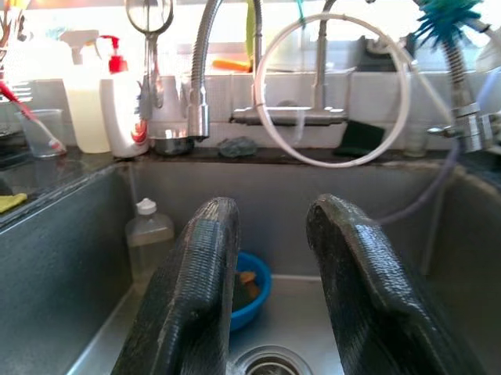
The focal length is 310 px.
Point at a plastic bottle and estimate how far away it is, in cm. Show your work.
Position in the image: (119, 90)
Endpoints: (101, 99), (139, 91)
Size in the image = sqrt((139 - 101)^2 + (99 - 91)^2) = 39 px
Actual size ≈ 6.3 cm
Distance = focal length * actual size / size in the image = 310 * 6.3 / 39 = 50.1 cm
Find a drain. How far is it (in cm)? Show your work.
Position in the image: (263, 359)
Endpoints: (237, 360), (303, 360)
Size in the image = 303 - 237 = 66 px
Actual size ≈ 9.2 cm
Distance = focal length * actual size / size in the image = 310 * 9.2 / 66 = 43.2 cm
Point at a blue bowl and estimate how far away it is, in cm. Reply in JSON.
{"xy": [247, 262], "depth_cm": 55.8}
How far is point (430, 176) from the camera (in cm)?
48.3
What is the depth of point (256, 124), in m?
0.512
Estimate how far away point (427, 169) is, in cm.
48.1
